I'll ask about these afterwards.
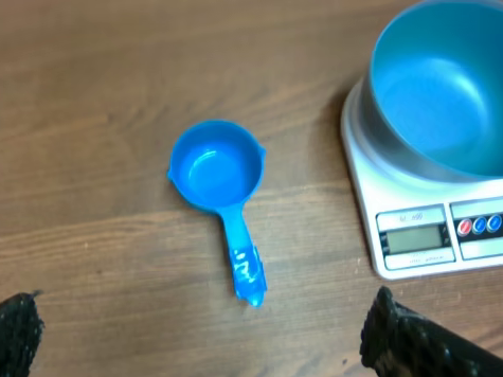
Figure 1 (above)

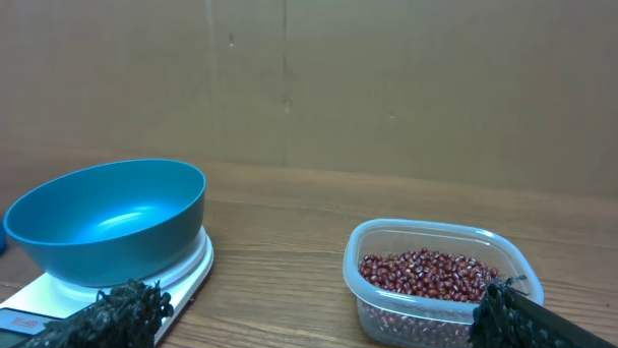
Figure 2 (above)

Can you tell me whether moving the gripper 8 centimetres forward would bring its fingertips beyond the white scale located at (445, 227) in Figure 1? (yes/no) no
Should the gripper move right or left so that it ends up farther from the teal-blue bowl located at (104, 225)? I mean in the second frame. right
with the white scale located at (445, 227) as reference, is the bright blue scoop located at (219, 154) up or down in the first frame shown up
